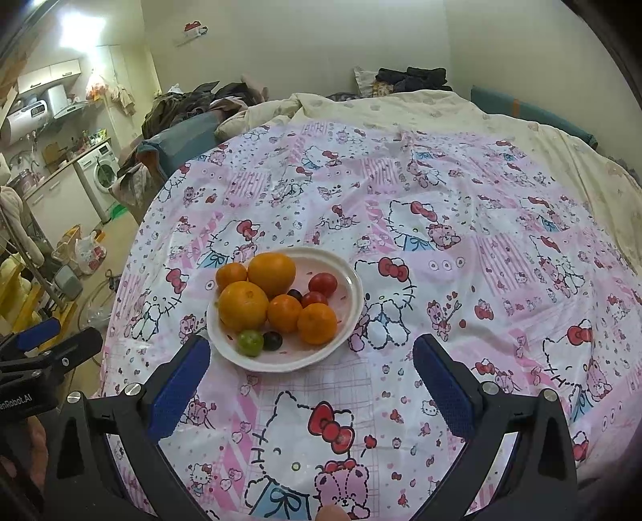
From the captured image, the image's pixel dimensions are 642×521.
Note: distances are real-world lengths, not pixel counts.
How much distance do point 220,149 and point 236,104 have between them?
1.345ft

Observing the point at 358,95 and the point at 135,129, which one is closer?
the point at 358,95

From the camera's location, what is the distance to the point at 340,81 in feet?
4.17

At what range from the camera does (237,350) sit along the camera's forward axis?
26.3 centimetres

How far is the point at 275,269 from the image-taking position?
313 millimetres

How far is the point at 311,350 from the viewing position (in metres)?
0.26

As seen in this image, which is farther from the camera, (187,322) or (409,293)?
(187,322)

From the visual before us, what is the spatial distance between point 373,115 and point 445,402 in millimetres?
1179

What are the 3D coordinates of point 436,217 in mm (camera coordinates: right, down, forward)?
(215, -86, 382)

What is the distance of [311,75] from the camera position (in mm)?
1232

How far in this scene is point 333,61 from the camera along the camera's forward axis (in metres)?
1.18

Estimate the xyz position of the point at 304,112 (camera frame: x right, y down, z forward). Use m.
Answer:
(-0.028, -0.630, 0.867)

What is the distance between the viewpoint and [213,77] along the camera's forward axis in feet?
3.81

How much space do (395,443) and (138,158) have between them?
27.52 inches

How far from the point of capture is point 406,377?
214 millimetres

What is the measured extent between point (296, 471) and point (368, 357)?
0.14m

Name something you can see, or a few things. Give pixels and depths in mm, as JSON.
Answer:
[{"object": "green fruit", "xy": [250, 342], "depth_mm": 257}, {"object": "cartoon-cat bedspread", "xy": [462, 225], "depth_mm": 342}, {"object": "white plate", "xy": [349, 317], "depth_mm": 269}]

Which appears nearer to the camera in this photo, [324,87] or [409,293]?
[409,293]
